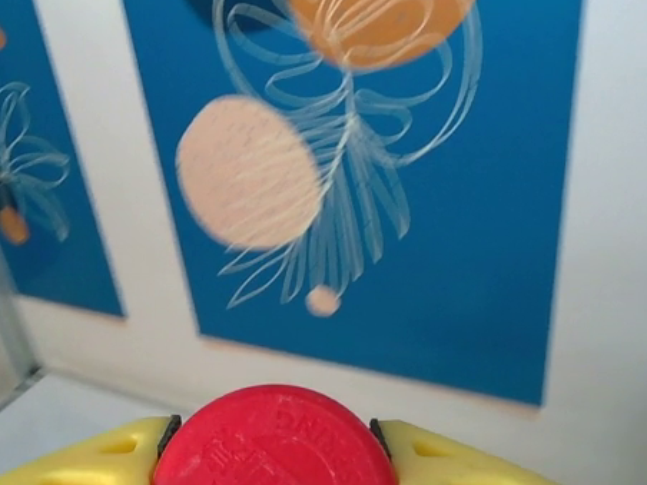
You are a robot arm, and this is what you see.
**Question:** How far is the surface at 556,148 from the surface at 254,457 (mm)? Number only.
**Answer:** 440

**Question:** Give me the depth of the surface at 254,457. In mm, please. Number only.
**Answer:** 69

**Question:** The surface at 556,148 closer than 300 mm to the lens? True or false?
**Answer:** false

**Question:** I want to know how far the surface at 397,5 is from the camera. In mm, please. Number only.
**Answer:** 451

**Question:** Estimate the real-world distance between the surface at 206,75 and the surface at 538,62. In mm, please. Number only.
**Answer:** 298

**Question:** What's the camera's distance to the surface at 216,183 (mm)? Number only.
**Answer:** 602

